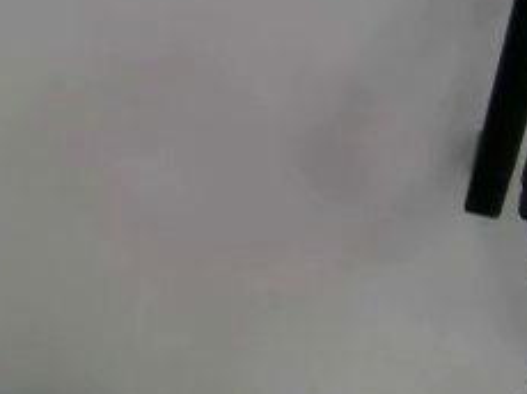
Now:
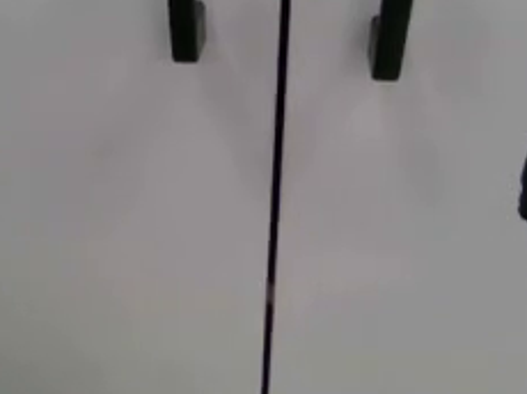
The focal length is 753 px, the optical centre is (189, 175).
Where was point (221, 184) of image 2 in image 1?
[479, 341]
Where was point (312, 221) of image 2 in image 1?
out of view
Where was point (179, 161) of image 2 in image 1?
[432, 305]
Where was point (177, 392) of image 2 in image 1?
out of view
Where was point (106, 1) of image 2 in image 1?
[390, 110]
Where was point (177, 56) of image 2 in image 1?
[478, 200]
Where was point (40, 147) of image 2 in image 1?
[261, 252]
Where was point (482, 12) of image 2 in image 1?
out of view
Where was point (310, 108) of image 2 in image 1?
out of view
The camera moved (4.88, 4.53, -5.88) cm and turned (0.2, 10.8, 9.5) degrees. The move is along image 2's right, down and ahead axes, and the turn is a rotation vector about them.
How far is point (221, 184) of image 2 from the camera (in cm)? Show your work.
Same point in image 1: (479, 341)
Lens distortion: small
Corrected for the turn = (479, 341) rotated by (-0.2, -10.8, -9.5) degrees = (348, 299)
Shift in x = 348 − 221 = 127 px
Pixels from centre = 348 − 189 = 159 px
Depth = (focal length × move right − pixels from centre × move ahead) / shift = (753 × 4.88 − 159 × (-5.88)) / 127 = (3674.64 − (-934.92)) / 127 = 4609.56 / 127 = 36.3 cm
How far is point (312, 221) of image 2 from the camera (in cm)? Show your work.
Same point in image 1: out of view, so can't triangulate
Depth ≈ 36.3 cm
